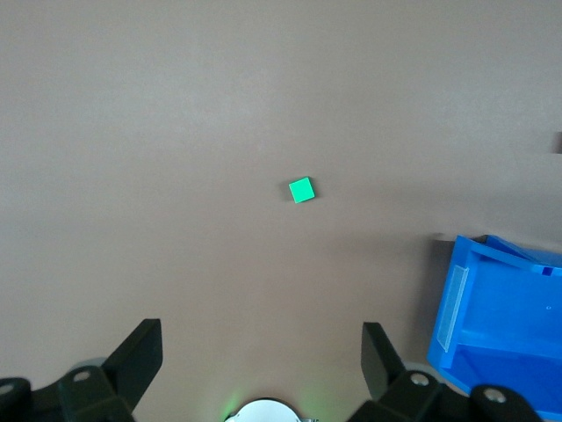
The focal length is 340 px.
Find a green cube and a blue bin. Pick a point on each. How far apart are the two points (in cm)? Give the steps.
Green cube: pixel (301, 188), depth ~ 59.3 cm
Blue bin: pixel (498, 325), depth ~ 63.6 cm
Offset in the image plane ~ 45.2 cm
Depth offset = 63.6 - 59.3 = 4.3 cm
Distance = sqrt(offset in the image plane**2 + depth offset**2) = sqrt(45.2**2 + 4.3**2) = 45.4 cm
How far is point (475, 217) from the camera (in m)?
0.596
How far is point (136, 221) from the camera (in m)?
0.647
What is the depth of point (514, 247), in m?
0.555
